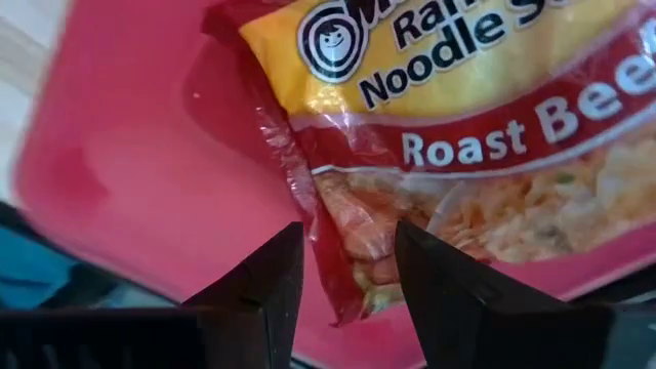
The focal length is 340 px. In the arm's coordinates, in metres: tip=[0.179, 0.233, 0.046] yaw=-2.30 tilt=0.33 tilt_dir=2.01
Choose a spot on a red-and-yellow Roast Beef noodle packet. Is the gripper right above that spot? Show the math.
Red-and-yellow Roast Beef noodle packet: pixel (482, 133)
Going straight down, the gripper lands at: (361, 224)
Offset right in the image ≈ 0.032 m
Offset up in the image ≈ 0.035 m
Image right, in the arm's axes = (cos(yaw), sin(yaw)) = (cos(-2.30), sin(-2.30)) = (-0.666, -0.746)
Image up, in the arm's axes = (-sin(yaw), cos(yaw)) = (0.746, -0.666)
Move = offset right × image right + offset up × image up = 0.032 × (-0.666, -0.746) + 0.035 × (0.746, -0.666) = (0.005, -0.047) m
Goal = tip + move = (0.179, 0.233) + (0.005, -0.047) = (0.184, 0.186) m
Distance to move = √(0.005² + (-0.047)²) = 0.047 m
Lined up (within 0.02 m)? 0.047 ≥ 0.02, so no
